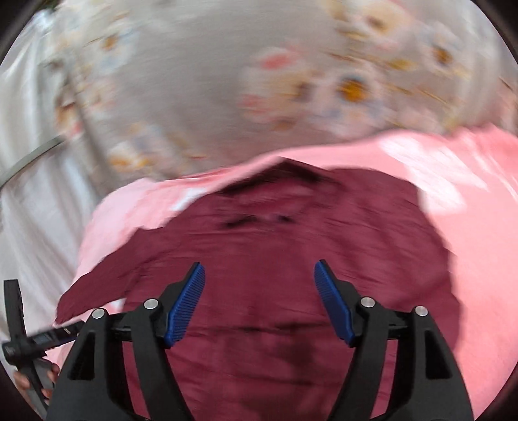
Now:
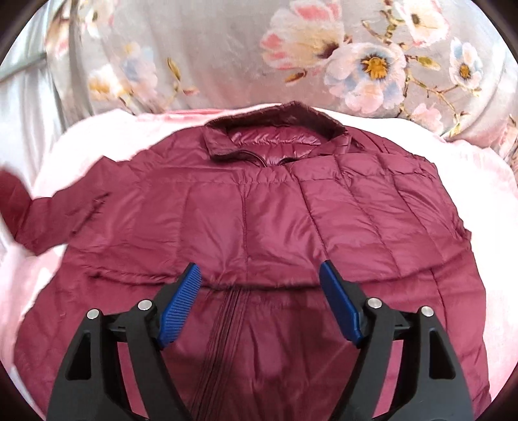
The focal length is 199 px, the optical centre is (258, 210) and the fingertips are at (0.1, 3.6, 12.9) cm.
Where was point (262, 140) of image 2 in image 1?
[262, 199]
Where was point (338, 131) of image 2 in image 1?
[323, 180]
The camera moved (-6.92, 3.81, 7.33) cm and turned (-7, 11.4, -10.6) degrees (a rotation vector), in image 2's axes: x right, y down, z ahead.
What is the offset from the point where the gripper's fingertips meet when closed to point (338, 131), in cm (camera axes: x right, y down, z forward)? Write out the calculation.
Match in image 1: (323, 180)
Lens distortion: too large to triangulate
Estimated depth ≈ 26.5 cm
Right of the camera ≈ 11.9 cm
Down from the camera ≈ -11.8 cm
Offset = (right, down, depth) - fingertips = (11.9, -11.8, 26.5) - (0.1, 3.6, 12.9) = (11.8, -15.4, 13.6) cm
Is that point where the fingertips would close? no
